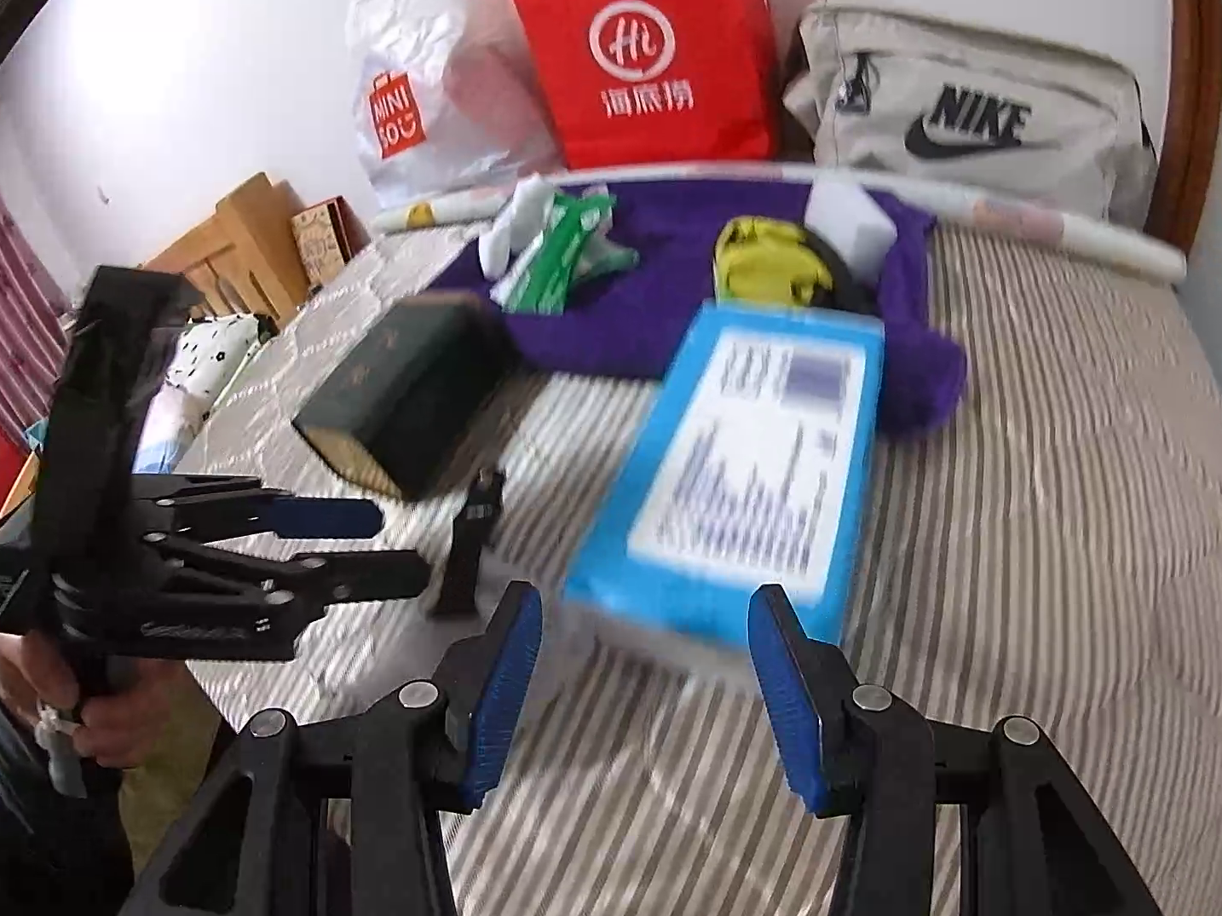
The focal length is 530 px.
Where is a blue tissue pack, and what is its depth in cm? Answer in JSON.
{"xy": [741, 486], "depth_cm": 17.5}
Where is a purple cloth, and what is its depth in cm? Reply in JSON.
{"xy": [623, 325], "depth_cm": 28.2}
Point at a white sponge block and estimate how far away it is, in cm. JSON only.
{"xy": [845, 217], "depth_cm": 28.9}
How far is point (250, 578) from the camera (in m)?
0.128
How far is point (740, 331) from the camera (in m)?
0.227
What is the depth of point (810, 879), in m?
0.138
